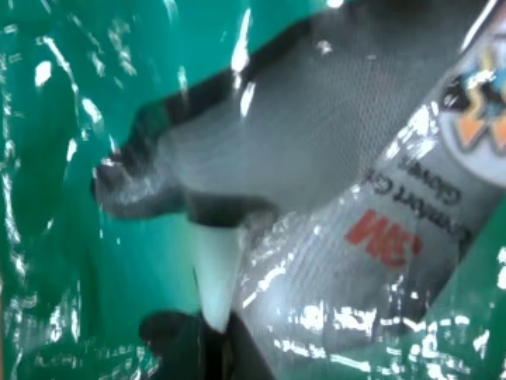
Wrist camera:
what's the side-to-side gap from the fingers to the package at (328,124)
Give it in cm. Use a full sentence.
Compared with the fingertips, the package at (328,124) sits off to the side by 2.2 centimeters to the right.
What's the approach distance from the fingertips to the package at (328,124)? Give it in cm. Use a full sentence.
In the pointing direction, the distance still to close between the jaws and the package at (328,124) is 1.0 centimeters.
